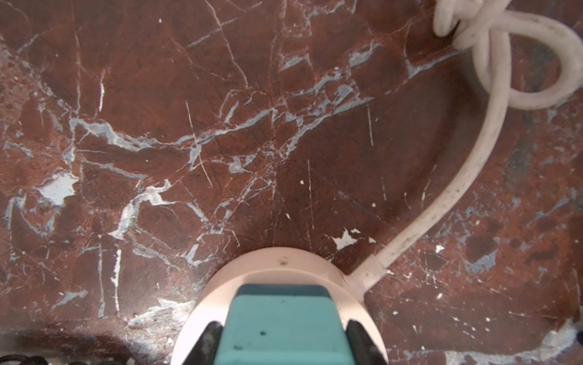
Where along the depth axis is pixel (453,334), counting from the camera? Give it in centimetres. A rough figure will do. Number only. 16
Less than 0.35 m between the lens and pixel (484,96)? yep
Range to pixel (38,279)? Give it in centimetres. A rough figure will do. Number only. 15
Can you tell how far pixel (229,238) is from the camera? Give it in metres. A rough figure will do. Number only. 0.15
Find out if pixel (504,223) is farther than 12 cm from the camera yep
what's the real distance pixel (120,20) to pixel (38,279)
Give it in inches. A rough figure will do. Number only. 5
